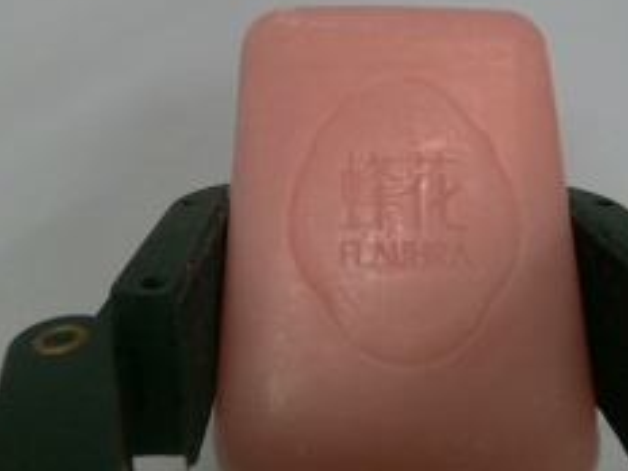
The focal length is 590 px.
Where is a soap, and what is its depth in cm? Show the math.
Position in the image: (404, 263)
Edge pixels: (228, 254), (572, 254)
Span in pixels = 572 - 228 = 344 px
True span: about 4.9 cm
Depth = focal length * true span / span in pixels = 590 * 4.9 / 344 = 8.4 cm
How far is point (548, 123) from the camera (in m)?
0.089
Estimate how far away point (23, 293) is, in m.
0.143
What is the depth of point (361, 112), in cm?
8.7
